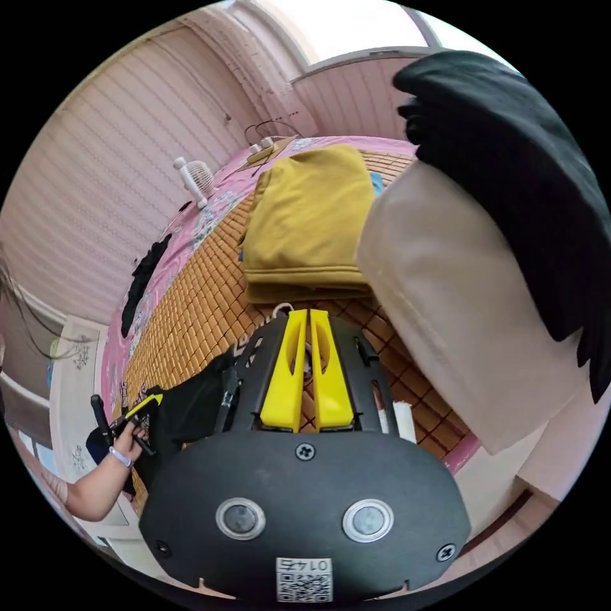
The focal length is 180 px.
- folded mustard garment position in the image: (305, 216)
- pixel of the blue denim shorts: Not in frame.
